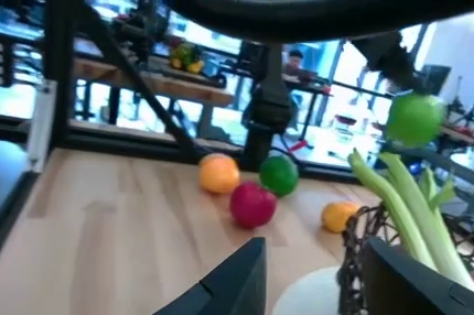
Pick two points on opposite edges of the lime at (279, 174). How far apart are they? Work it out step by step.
Real span ≈ 7.2 cm
Edge pixels: (263, 164), (296, 186)
Apparent span = √((296 - 263)² + (186 - 164)²) = 40 px
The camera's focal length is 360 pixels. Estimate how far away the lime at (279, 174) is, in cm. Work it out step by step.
Distance = focal length · real span / apparent span = 360 · 7.2 / 40 = 64.8 cm
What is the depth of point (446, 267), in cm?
33.8
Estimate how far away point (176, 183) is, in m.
0.60
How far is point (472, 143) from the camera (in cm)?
348.6
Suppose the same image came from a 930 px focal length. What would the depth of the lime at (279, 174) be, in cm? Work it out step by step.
Distance = focal length · real span / apparent span = 930 · 7.2 / 40 = 167.4 cm
